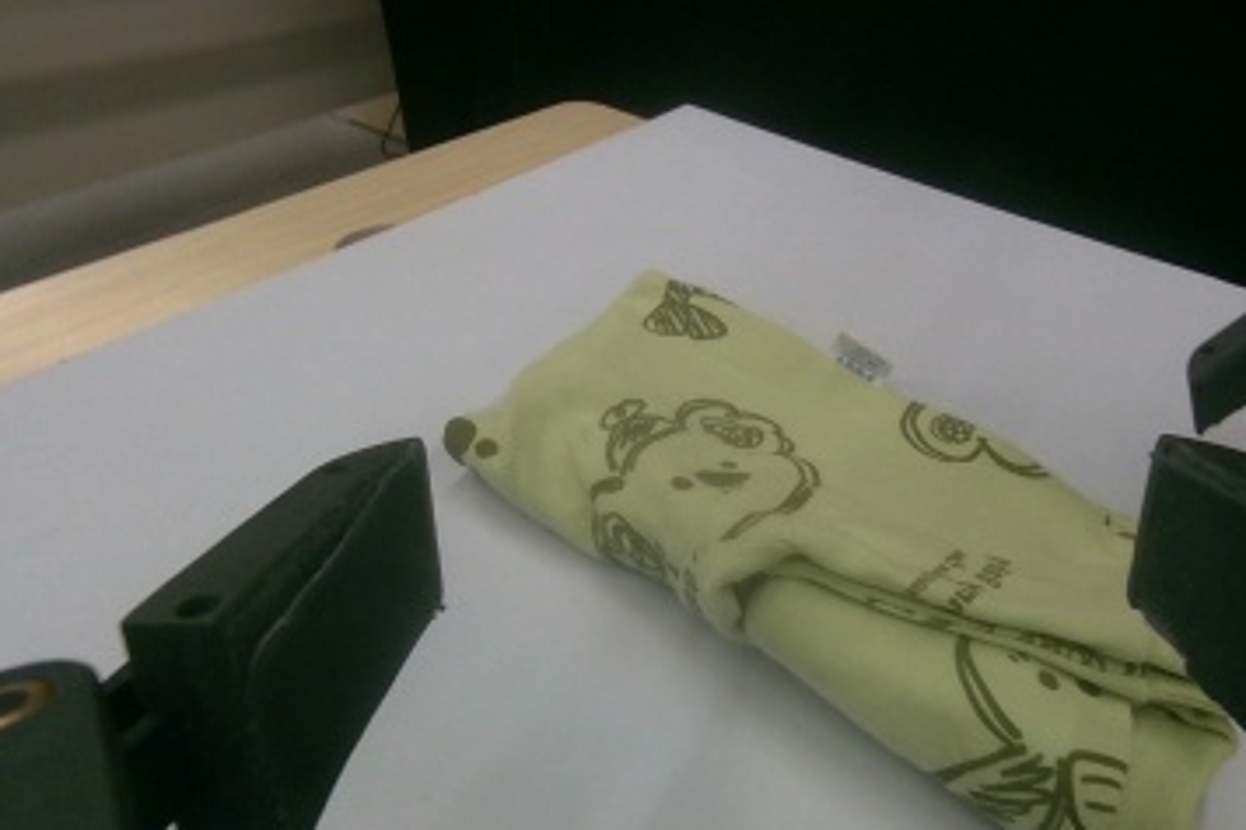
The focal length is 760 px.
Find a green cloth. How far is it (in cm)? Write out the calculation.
Pixel: (845, 523)
Opposite edges: (565, 344), (1211, 770)
Apparent span = sqrt((1211 - 565)**2 + (770 - 344)**2) = 774 px
Physical span ~ 22.1 cm
Depth = focal length * physical span / apparent span = 760 * 22.1 / 774 = 21.7 cm
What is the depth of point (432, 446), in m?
0.265
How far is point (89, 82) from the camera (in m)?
1.132
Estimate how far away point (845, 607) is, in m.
0.189
